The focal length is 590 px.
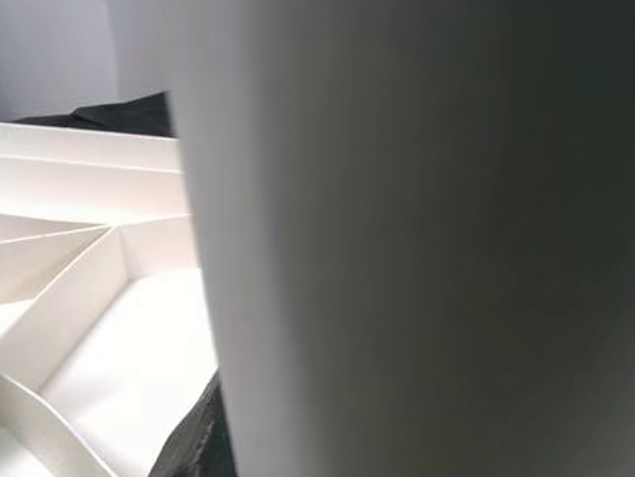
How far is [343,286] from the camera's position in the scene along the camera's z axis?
51 millimetres

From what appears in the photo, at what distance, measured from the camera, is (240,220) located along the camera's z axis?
0.182 ft

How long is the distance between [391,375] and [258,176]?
0.021 metres

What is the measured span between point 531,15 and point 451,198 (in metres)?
0.015

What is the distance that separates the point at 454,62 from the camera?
0.143 feet

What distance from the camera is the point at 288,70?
4.8 centimetres

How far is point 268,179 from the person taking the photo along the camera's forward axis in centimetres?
5.2

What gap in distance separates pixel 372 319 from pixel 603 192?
0.85 inches

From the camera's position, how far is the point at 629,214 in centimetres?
4.5

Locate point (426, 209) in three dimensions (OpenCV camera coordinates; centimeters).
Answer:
(0.9, -0.2, 4.7)

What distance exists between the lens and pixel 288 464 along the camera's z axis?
6.0 centimetres

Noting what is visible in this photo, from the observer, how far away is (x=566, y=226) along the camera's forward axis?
0.149 ft

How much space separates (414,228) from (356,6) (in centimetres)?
1.8

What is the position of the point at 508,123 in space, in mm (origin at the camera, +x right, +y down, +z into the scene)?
(14, -9, 44)

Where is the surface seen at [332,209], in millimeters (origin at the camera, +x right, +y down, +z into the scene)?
(1, -2, 50)

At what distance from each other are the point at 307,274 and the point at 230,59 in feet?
0.064

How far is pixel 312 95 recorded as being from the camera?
4.8 centimetres
